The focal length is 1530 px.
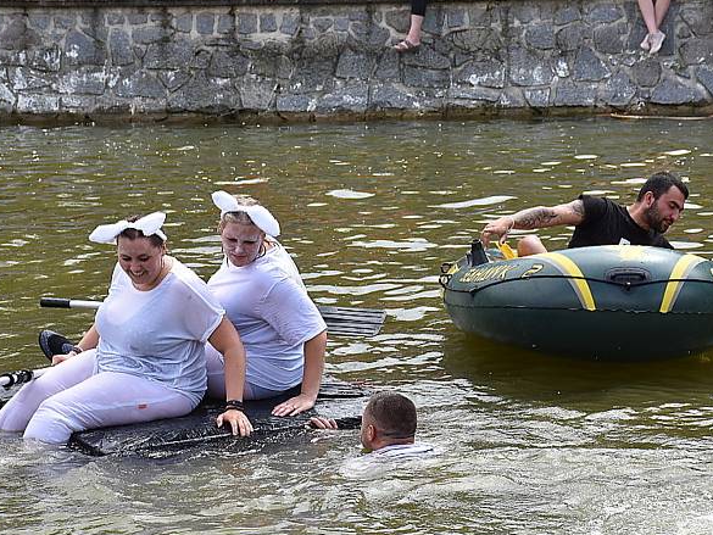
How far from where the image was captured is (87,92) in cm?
1978

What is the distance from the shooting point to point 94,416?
701 centimetres

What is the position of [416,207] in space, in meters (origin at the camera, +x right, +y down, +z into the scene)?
(0.52, -0.52, 13.29)

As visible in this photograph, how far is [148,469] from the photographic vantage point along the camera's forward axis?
6535 mm

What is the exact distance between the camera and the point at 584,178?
14.5 meters

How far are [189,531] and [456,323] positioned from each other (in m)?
3.48

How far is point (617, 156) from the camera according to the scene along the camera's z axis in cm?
1576

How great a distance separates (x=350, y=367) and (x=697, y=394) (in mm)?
1971

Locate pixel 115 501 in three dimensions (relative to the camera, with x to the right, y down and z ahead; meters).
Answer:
(-0.97, 0.94, 6.16)

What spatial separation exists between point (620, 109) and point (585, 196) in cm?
1023

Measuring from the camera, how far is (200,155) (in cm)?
1694

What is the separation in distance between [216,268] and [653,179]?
3395 millimetres

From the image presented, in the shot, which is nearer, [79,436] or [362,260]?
[79,436]

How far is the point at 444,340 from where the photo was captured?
9125 mm

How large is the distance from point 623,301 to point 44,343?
3060 millimetres

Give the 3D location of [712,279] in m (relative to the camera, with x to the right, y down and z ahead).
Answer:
(1.89, 0.06, 8.06)

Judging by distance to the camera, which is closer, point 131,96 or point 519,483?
point 519,483

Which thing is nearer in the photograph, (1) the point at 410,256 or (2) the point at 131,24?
(1) the point at 410,256

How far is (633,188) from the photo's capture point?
1386 cm

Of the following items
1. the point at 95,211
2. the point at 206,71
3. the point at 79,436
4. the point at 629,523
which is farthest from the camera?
the point at 206,71

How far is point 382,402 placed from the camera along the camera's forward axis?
257 inches

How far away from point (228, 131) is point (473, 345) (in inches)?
416

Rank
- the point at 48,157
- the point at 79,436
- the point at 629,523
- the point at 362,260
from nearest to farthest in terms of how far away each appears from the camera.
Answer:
the point at 629,523 < the point at 79,436 < the point at 362,260 < the point at 48,157
